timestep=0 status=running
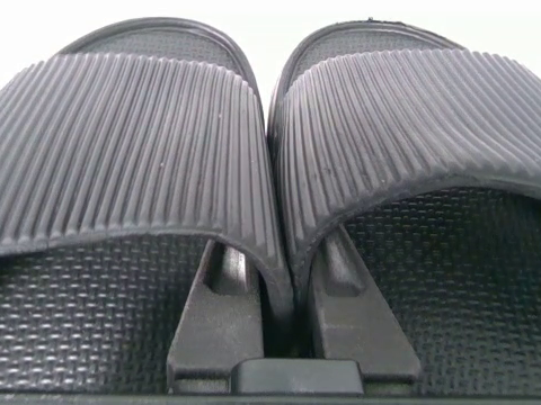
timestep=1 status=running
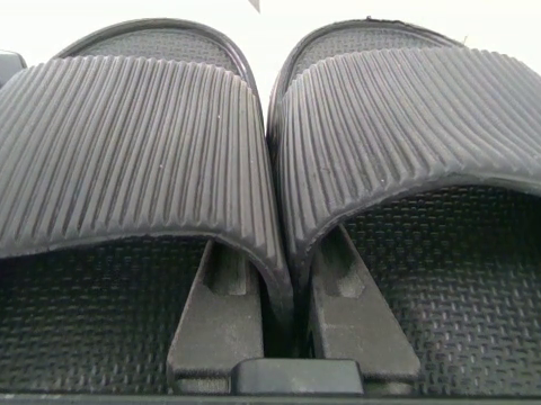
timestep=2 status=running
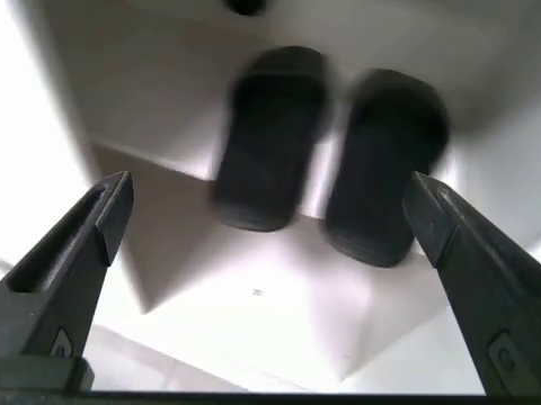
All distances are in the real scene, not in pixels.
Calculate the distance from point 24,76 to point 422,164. The direct distance between point 24,76 and point 422,164 works out to 30.3 cm.
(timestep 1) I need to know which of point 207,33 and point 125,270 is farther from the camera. Measured from the camera, the farther of point 207,33 and point 125,270 is point 207,33.
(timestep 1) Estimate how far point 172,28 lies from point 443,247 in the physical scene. The Euclidean distance from point 443,247 to point 172,28 measures 12.0 cm.
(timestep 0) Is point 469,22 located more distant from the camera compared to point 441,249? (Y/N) Y
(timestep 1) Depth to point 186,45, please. Along the camera's viewing axis, point 186,45 is 13.3 cm out.
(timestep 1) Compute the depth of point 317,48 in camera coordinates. Relative to the camera, point 317,48 sits at a depth of 14.1 cm.
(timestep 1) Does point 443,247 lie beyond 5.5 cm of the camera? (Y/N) Y
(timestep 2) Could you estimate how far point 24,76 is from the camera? Relative to the camera, point 24,76 sits at a depth of 20.8 cm.
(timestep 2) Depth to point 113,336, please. Measured from the camera, point 113,336 is 61.0 cm away.
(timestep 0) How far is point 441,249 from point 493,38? Point 493,38 lies at a distance from point 441,249 of about 30.5 cm.
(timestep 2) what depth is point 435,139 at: Looking through the camera, point 435,139 is about 33.4 cm away.
